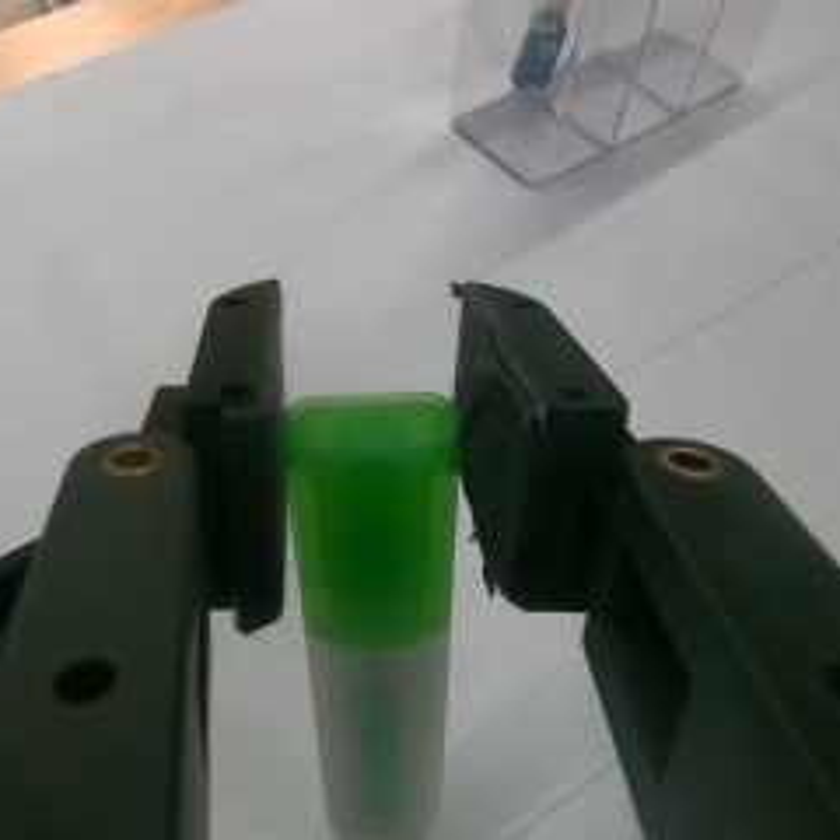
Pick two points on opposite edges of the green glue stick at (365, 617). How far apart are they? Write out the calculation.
Physical size ≈ 2.2 cm
Endpoints: (306, 617), (449, 617)
Size in the image = 449 − 306 = 143 px
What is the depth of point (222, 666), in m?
0.22
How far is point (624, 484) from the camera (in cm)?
7.9
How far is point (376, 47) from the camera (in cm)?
38.0
